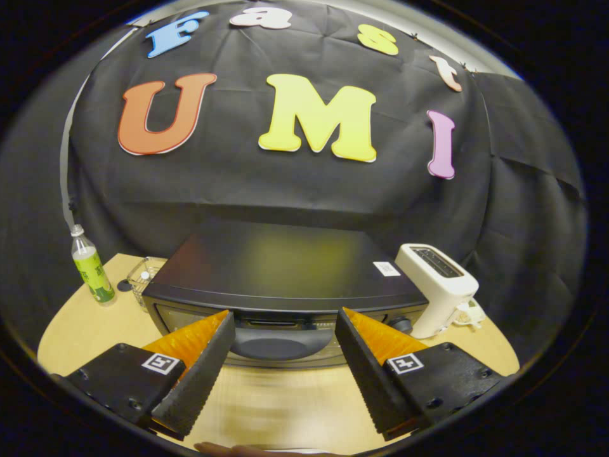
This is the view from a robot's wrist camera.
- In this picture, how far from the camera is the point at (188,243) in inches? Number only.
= 10.0
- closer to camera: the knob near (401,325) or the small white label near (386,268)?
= knob
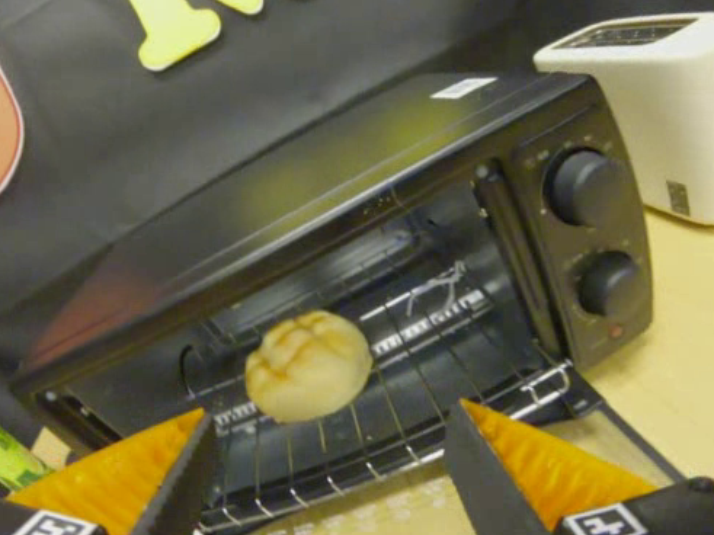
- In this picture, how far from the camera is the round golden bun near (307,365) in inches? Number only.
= 8.9
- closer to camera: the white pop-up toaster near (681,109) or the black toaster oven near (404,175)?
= black toaster oven
